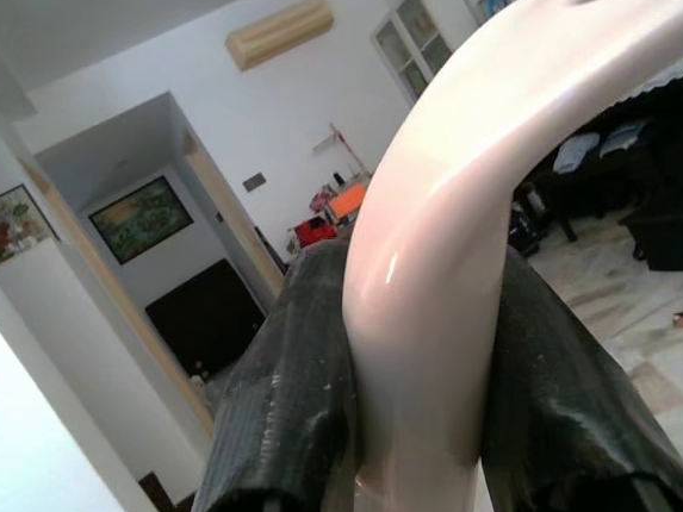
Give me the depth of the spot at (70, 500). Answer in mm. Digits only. 832
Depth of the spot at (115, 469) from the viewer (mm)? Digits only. 890
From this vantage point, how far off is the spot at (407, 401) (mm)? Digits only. 64
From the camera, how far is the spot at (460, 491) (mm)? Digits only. 76
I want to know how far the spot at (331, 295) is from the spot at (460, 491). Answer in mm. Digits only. 39
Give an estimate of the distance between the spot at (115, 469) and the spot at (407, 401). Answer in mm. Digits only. 1017
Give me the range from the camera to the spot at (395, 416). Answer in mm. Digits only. 65
